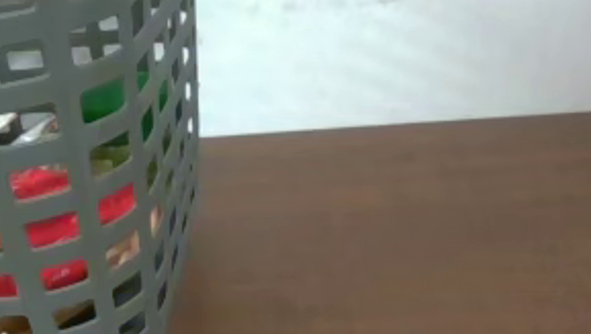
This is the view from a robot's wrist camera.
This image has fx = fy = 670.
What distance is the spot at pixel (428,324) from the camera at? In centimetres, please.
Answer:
37.5 centimeters
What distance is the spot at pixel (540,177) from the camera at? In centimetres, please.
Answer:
52.2 centimeters
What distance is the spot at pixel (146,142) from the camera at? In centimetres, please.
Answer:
27.2 centimeters
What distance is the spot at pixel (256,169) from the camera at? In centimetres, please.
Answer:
56.6 centimeters
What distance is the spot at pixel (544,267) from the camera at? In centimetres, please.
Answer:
41.8 centimeters
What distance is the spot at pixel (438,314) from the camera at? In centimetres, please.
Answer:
38.2 centimeters
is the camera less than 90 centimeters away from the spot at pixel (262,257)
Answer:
Yes
